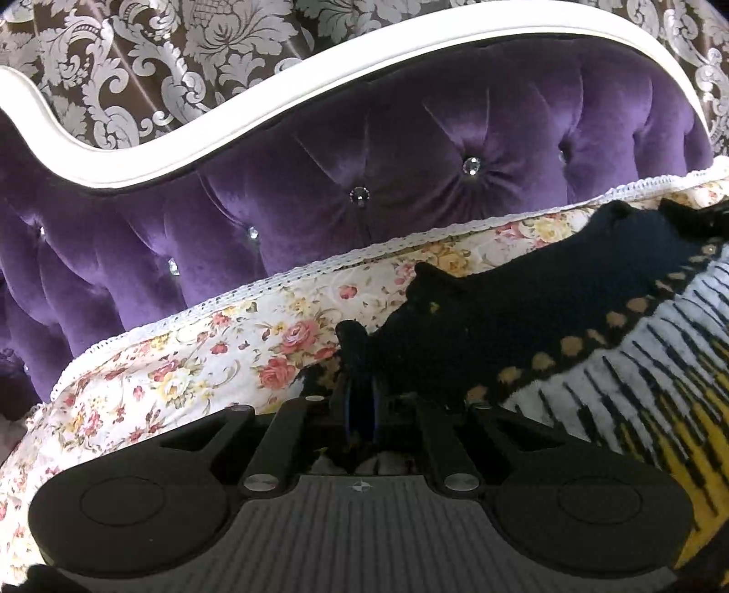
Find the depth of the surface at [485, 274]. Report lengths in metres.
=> I'd say 0.20 metres.
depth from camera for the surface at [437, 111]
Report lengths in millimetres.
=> Looks like 222 millimetres.
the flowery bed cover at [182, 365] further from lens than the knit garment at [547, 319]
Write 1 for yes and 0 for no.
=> 1
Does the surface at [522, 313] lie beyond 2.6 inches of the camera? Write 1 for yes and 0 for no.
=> 1
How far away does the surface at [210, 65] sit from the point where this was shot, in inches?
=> Maybe 10 inches.
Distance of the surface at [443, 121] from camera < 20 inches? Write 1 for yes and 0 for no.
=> 1
